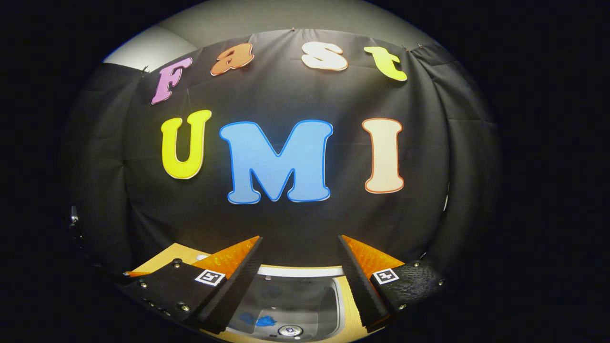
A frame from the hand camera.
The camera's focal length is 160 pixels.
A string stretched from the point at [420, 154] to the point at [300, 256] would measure 66 cm.
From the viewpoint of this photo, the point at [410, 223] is 52 cm away.
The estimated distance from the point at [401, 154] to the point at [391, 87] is 33 cm.
